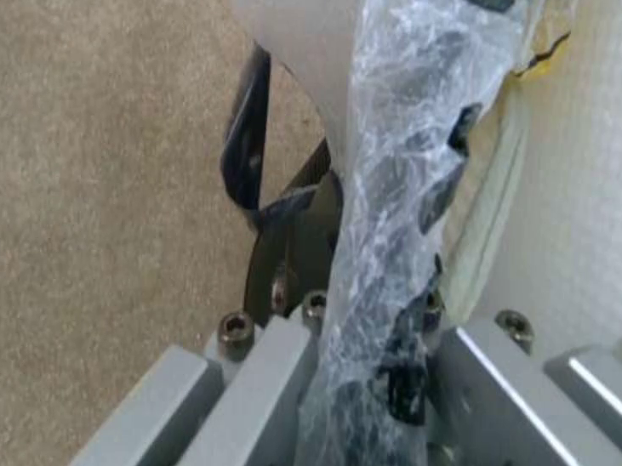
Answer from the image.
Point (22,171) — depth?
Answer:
35.2 cm
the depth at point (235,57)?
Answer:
43.7 cm
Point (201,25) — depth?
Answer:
43.8 cm
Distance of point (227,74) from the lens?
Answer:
42.9 cm
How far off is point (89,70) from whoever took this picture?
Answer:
39.3 cm
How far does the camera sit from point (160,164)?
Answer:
38.4 cm
